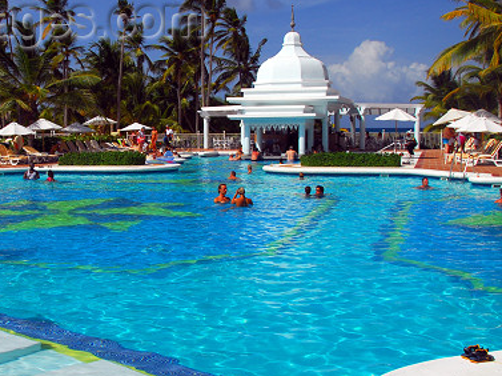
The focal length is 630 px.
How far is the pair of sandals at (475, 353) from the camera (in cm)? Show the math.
Edges: (461, 356), (493, 356)
True span ~ 23.4 cm
Span in pixels = 493 - 461 = 32 px
Distance from the camera = focal length * true span / span in pixels = 630 * 23.4 / 32 = 460.7 cm
